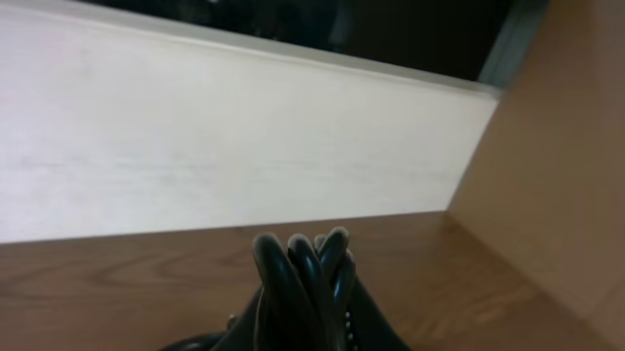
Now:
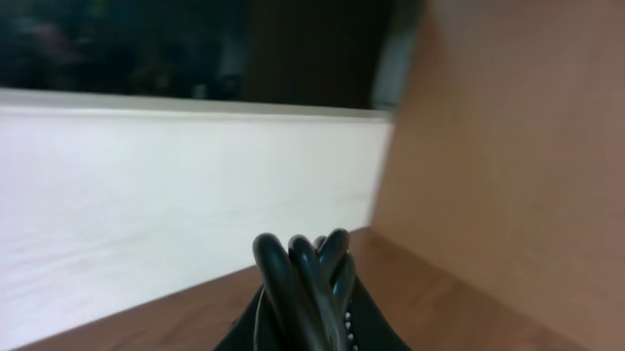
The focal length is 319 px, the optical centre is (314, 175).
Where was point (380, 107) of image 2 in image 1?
[485, 83]
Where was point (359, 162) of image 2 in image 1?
[449, 138]
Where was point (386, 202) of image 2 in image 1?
[472, 189]
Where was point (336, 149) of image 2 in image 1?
[424, 119]
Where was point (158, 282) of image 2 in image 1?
[226, 213]
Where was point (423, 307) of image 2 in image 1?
[490, 308]
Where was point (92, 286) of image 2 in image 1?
[171, 201]
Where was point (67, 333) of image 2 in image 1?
[149, 236]
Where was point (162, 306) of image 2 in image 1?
[226, 235]
